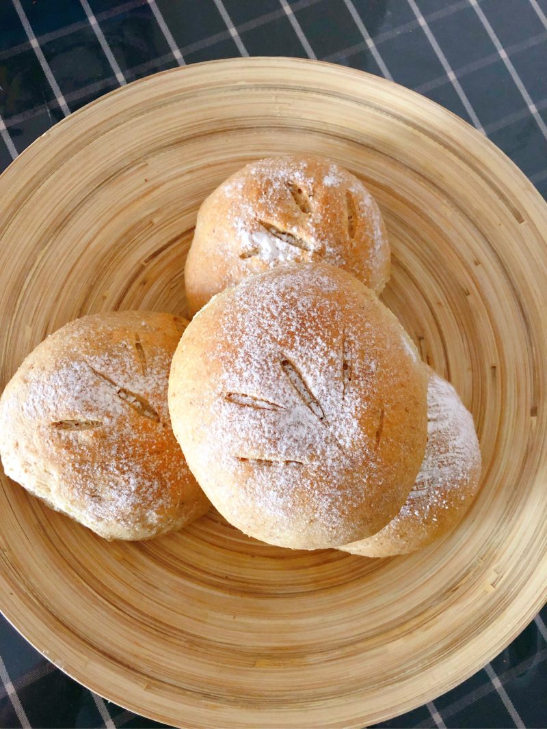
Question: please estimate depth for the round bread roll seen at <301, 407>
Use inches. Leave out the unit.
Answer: 15.5

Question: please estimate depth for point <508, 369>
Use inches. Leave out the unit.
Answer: 20.2

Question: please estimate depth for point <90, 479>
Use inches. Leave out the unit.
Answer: 17.2

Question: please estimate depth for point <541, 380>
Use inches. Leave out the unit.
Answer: 20.1

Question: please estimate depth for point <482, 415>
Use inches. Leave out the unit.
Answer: 20.1

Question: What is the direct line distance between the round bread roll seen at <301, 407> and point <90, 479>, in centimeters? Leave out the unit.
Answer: 11.0

